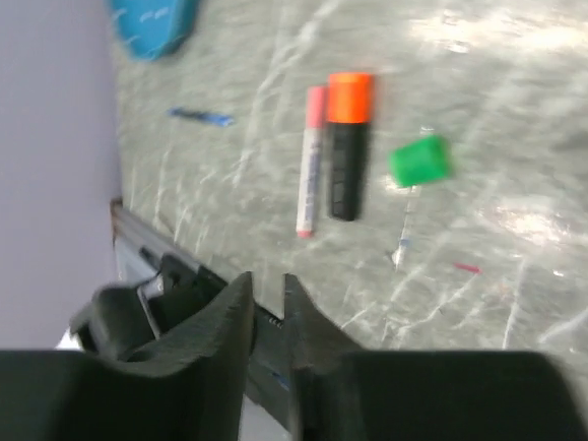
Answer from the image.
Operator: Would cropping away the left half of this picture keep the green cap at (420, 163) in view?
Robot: yes
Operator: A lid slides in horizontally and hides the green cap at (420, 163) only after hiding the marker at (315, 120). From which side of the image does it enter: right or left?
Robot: left
